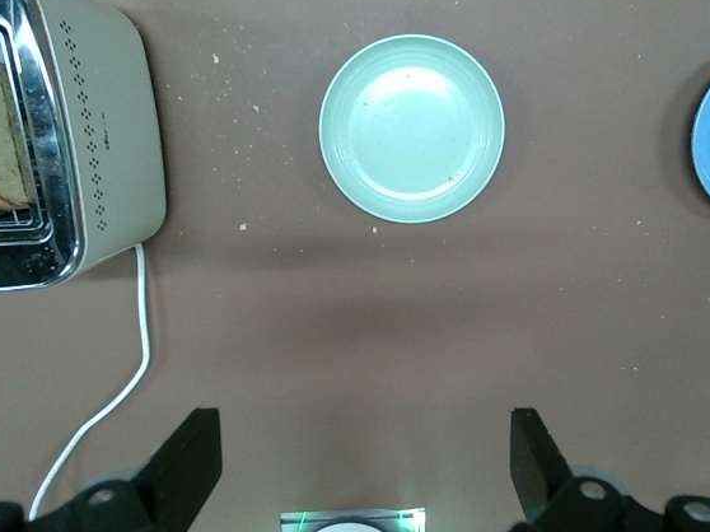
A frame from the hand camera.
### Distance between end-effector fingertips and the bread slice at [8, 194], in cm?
around 35.1 cm

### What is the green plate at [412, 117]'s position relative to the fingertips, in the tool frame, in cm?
right 2.5 cm, up 15.4 cm, forward 39.3 cm

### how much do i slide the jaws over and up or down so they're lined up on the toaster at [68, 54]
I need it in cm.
left 24.6 cm, up 18.0 cm

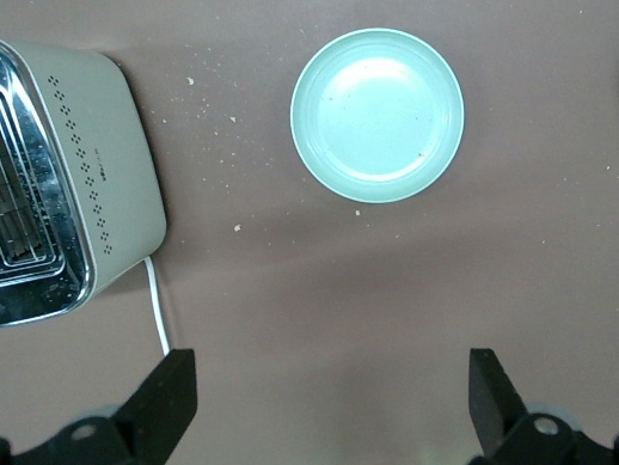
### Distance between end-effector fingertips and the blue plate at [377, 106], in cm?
around 41.1 cm

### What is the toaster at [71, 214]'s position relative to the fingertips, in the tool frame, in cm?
left 24.0 cm, up 1.5 cm, forward 23.0 cm

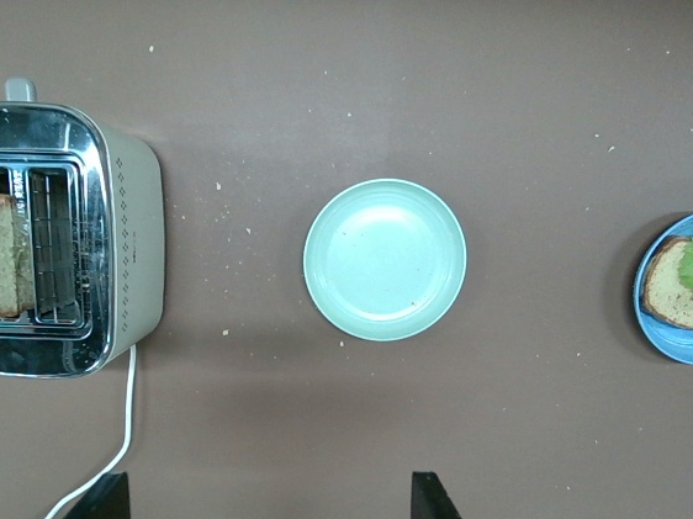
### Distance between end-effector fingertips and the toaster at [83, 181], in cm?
around 35.0 cm

